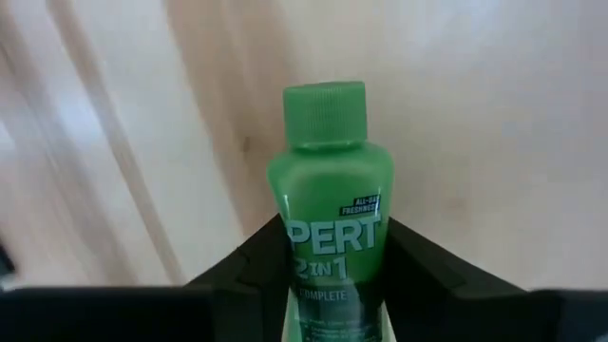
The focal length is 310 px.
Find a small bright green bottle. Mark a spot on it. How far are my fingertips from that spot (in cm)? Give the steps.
Where the fingertips would meet: pixel (333, 224), depth: about 10.9 cm
Small bright green bottle: pixel (327, 180), depth: about 7.7 cm
Forward = object depth - fingertip depth = 7.7 - 10.9 = -3.2 cm
Right of the fingertips: about -0.5 cm
Down from the fingertips: about -1.6 cm
Distance = sqrt(forward^2 + right^2 + down^2) = sqrt((-3.2)^2 + (-0.5)^2 + (-1.6)^2) = 3.6 cm
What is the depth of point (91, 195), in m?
0.13
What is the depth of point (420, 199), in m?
0.11
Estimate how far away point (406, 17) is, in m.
0.10
